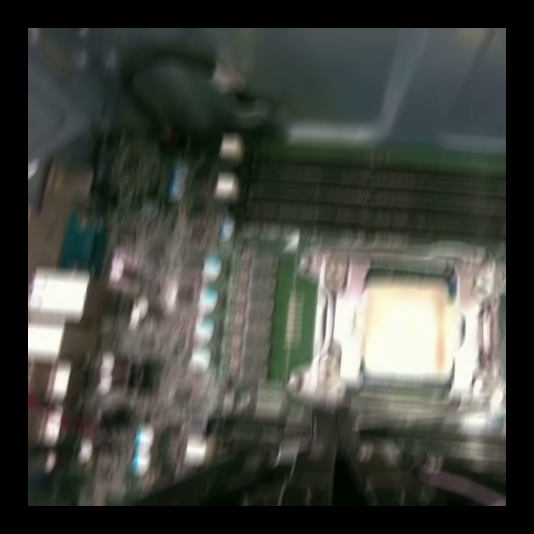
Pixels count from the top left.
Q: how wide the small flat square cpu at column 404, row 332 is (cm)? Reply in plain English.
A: A grasp on the small flat square cpu at column 404, row 332 requires a jaw opening of about 4.4 cm.
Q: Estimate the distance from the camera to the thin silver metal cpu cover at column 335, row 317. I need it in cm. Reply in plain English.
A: The thin silver metal cpu cover at column 335, row 317 lies at roughly 18.0 cm from the camera.
